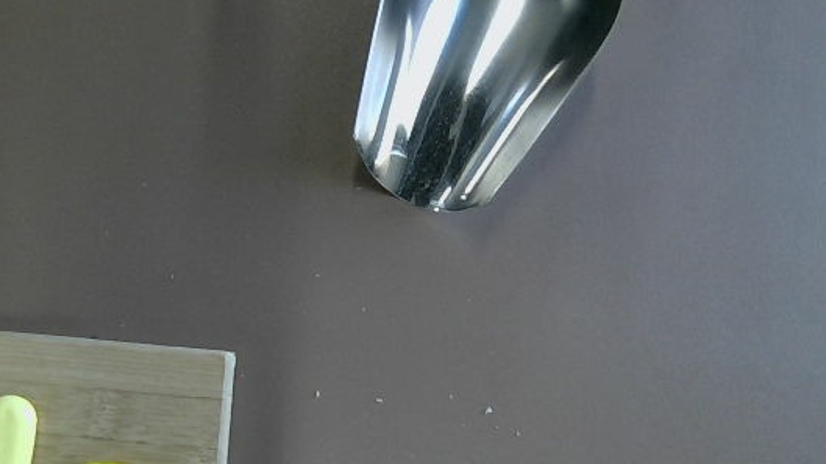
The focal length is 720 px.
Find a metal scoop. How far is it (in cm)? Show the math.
Location: (489, 28)
Edges: (372, 40), (571, 84)
Span in pixels = sqrt((571 - 372)^2 + (84 - 40)^2) = 204 px
Physical span: about 8.8 cm
Depth = focal length * physical span / span in pixels = 720 * 8.8 / 204 = 31.1 cm
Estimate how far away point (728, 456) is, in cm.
34.5
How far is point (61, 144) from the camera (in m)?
0.34
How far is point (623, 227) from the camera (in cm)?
34.2
